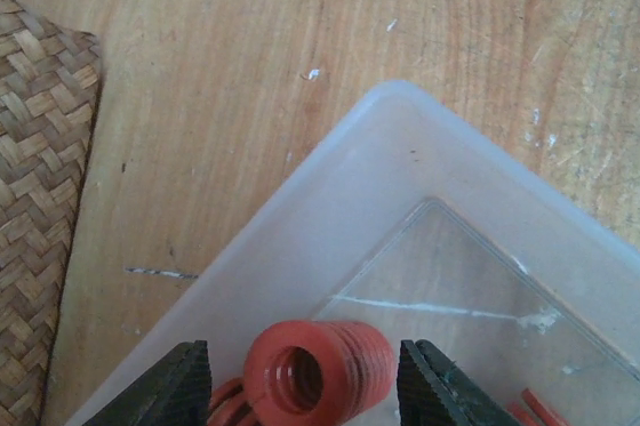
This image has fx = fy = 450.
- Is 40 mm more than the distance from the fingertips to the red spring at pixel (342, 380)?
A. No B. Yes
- B.
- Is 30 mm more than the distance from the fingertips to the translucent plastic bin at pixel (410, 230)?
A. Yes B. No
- B.
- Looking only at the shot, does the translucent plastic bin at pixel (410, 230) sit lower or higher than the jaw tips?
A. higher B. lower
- A.
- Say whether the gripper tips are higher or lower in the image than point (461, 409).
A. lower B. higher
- B.
